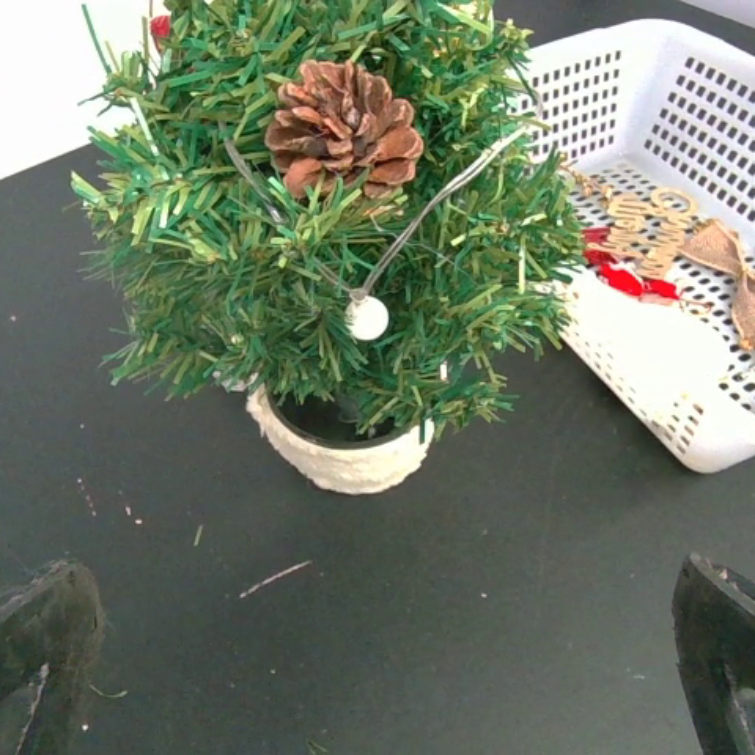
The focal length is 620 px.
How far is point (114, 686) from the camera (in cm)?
31.3
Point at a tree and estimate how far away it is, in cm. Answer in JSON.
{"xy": [321, 236], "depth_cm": 16.4}
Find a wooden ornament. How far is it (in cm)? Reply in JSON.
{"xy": [647, 220], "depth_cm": 49.8}
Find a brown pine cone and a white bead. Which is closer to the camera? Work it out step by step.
Brown pine cone: pixel (345, 126), depth ~ 16.6 cm
White bead: pixel (368, 318), depth ~ 21.1 cm
Compare the depths: 16.6 < 21.1
Answer: brown pine cone
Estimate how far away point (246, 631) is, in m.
0.328
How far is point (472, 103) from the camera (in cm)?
18.4
